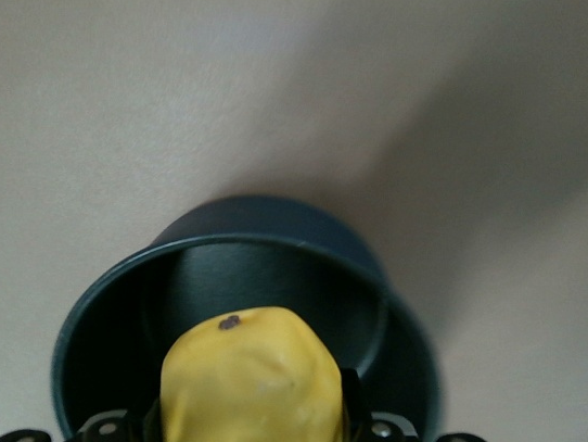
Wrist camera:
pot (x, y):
(253, 282)
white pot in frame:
no
